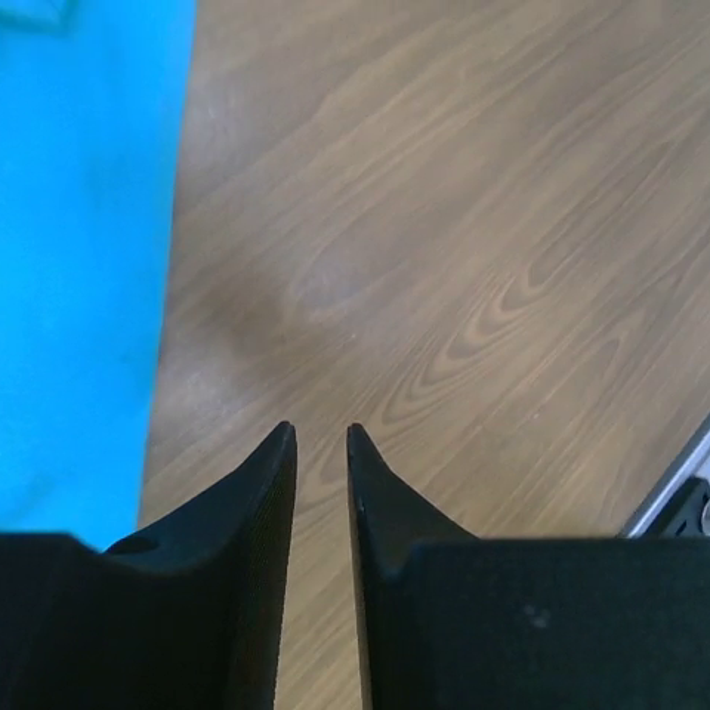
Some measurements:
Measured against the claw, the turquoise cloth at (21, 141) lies left.
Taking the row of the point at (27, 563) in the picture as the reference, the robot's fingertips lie above it.
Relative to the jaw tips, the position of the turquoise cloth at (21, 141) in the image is higher.
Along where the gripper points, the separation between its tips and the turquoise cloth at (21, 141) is 8.0cm.
